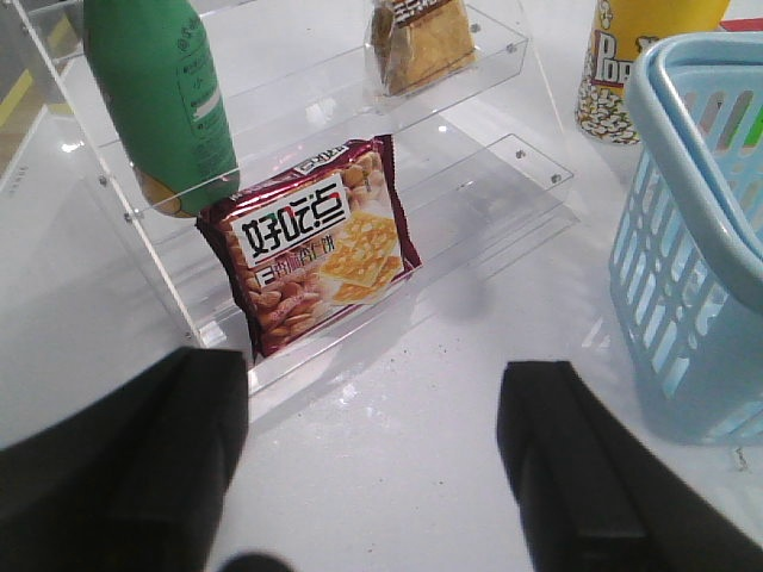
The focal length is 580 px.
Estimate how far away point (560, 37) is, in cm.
74.0
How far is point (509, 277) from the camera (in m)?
0.488
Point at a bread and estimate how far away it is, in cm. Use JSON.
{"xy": [419, 42], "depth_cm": 43.8}
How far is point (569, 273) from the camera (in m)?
0.489
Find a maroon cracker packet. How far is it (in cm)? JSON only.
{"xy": [316, 246], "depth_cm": 39.6}
